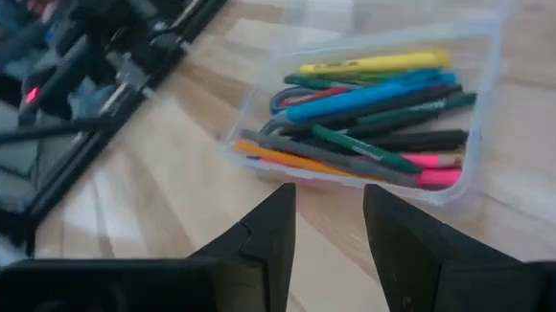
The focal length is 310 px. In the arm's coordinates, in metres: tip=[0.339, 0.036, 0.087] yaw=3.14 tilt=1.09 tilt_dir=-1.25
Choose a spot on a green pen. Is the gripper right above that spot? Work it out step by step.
Green pen: at (392, 159)
Going straight down, the gripper lands at: (414, 266)
Error right in the image ≈ 0.005 m, after correcting for the viewing angle (in raw pixels, the point is left of the landing spot)
Error up in the image ≈ 0.061 m
Image right, in the arm's axes = (cos(yaw), sin(yaw)) = (cos(3.14), sin(3.14)) = (-1.000, 0.002)
Image up, in the arm's axes = (-sin(yaw), cos(yaw)) = (-0.002, -1.000)
Move = error right · image right + error up · image up = 0.005 · (-1.000, 0.002) + 0.061 · (-0.002, -1.000) = (-0.005, -0.061) m
Goal = tip + move = (0.339, 0.036) + (-0.005, -0.061) = (0.334, -0.025) m
Distance to move = √((-0.005)² + (-0.061)²) = 0.061 m
Lined up (within 0.02 m)? 0.061 ≥ 0.02, so no
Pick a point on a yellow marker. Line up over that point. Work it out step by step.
Yellow marker: at (432, 58)
Going straight down, the gripper lands at: (414, 266)
Error right in the image ≈ 0.048 m
Error up in the image ≈ 0.131 m
Image right, in the arm's axes = (cos(yaw), sin(yaw)) = (cos(3.14), sin(3.14)) = (-1.000, 0.002)
Image up, in the arm's axes = (-sin(yaw), cos(yaw)) = (-0.002, -1.000)
Move = error right · image right + error up · image up = 0.048 · (-1.000, 0.002) + 0.131 · (-0.002, -1.000) = (-0.048, -0.131) m
Goal = tip + move = (0.339, 0.036) + (-0.048, -0.131) = (0.291, -0.095) m
Distance to move = √((-0.048)² + (-0.131)²) = 0.140 m
Lined up before moving (within 0.02 m)? 0.140 ≥ 0.02, so no
